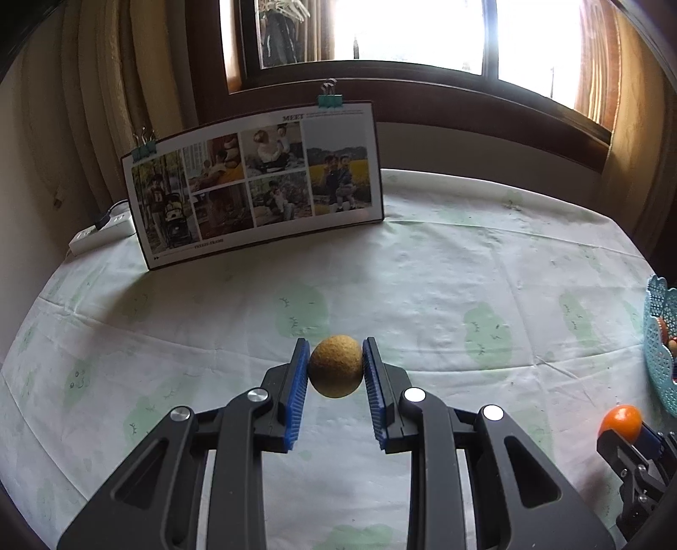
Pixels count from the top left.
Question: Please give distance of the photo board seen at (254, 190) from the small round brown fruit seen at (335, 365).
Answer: about 21.5 centimeters

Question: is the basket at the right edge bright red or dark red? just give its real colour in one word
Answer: blue

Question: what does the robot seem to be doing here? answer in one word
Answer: picking

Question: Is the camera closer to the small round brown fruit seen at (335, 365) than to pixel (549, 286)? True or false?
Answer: true

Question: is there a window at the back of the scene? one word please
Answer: yes

